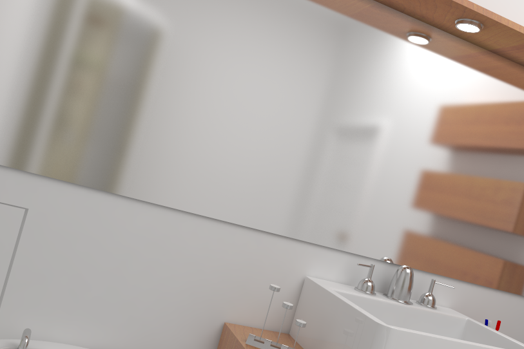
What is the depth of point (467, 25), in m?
1.971
